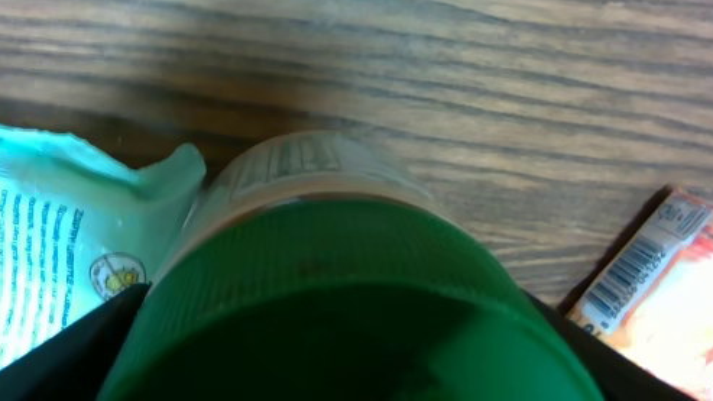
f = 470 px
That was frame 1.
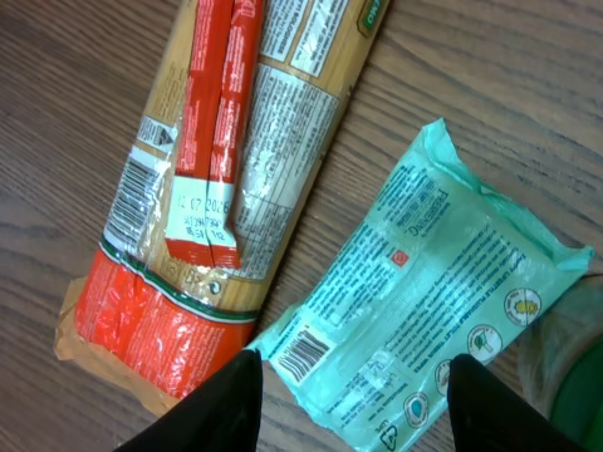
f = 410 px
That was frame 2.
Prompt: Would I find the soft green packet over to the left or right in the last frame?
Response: right

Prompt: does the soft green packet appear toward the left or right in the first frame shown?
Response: left

